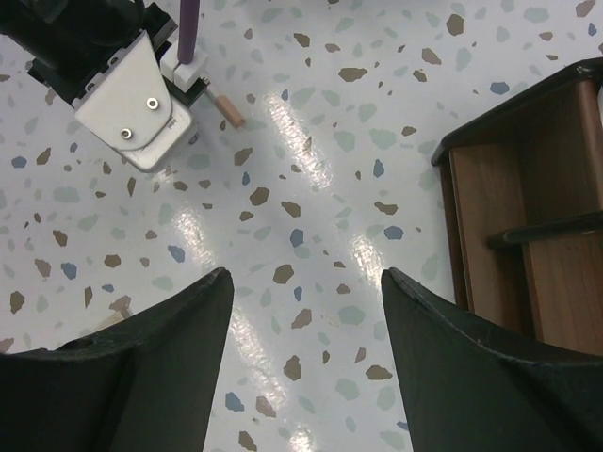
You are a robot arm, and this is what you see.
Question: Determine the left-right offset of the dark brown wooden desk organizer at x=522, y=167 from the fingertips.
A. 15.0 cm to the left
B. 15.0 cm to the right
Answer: B

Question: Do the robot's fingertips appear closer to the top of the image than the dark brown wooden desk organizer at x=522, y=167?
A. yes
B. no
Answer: B

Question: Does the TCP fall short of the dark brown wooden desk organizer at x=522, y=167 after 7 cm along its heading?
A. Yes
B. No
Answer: A

